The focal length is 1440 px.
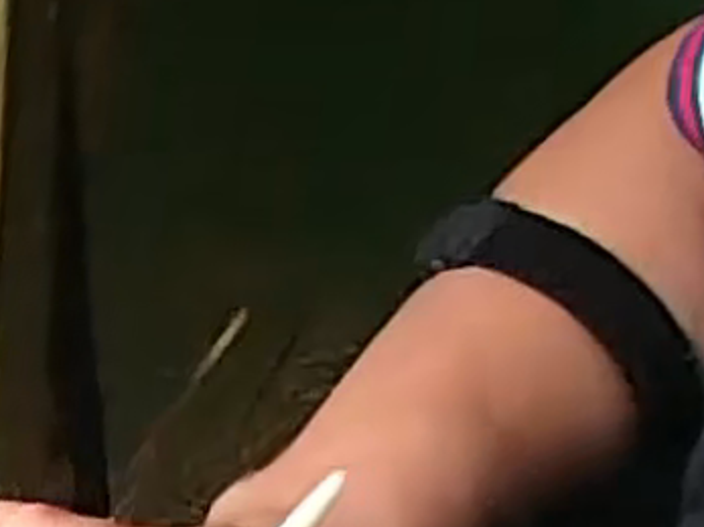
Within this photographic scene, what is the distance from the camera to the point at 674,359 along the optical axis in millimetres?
380

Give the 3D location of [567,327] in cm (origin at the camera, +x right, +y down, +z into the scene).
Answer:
(4.9, 1.5, 36.3)

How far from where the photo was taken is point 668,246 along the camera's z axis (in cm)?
38.7

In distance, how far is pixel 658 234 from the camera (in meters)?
0.387

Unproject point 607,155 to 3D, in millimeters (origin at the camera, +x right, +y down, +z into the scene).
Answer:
(65, -29, 398)

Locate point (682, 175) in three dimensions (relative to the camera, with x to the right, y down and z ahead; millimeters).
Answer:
(80, -23, 386)

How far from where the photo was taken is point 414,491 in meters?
0.330

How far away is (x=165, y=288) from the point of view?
1337 millimetres

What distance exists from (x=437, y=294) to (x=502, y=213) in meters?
0.027

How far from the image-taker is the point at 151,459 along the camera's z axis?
4.021ft

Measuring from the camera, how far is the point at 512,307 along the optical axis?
1.196ft

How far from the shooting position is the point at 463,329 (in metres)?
0.358

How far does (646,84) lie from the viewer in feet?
1.326
